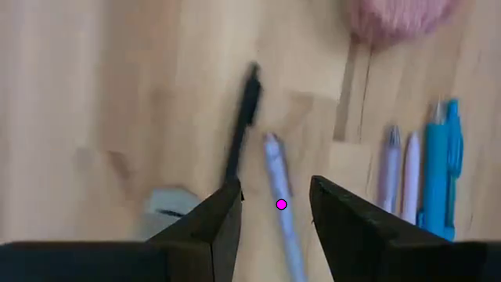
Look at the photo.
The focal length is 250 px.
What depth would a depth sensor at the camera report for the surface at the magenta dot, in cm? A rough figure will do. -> 18 cm
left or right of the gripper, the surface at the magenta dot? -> Right
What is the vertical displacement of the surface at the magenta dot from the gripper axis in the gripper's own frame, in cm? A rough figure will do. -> 5 cm down
